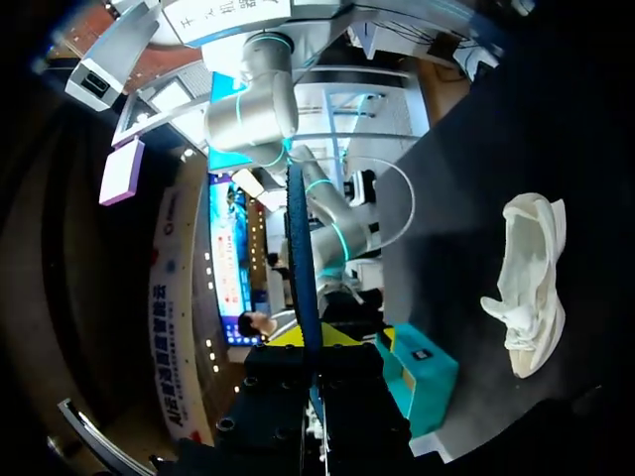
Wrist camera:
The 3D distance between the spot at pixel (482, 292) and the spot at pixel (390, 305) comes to 2.1 ft.
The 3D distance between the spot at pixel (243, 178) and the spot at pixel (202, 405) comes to 22.6 ft.
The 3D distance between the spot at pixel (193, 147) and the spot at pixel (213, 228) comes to 10.7 ft.
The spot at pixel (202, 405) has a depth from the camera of 13.4 ft.
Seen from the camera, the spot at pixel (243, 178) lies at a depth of 18.5 ft.
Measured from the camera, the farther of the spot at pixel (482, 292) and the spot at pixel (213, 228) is the spot at pixel (213, 228).
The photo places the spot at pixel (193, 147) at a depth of 12.0 ft.
